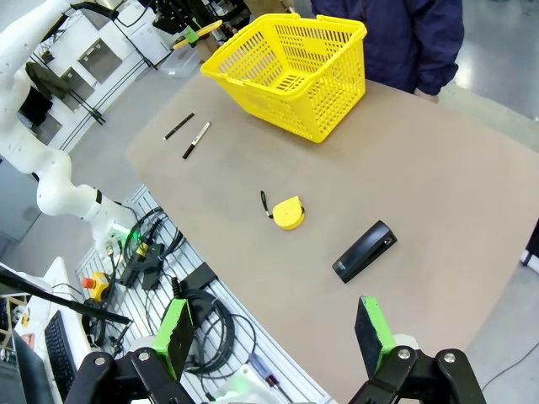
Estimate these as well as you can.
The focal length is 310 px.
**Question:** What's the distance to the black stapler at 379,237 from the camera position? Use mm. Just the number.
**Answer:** 465

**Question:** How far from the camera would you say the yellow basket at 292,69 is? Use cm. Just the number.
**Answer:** 82.7

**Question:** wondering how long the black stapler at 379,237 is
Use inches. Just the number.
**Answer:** 4.4

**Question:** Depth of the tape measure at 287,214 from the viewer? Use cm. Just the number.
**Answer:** 59.2

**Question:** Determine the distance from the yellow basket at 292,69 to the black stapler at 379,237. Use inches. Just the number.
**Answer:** 23.2

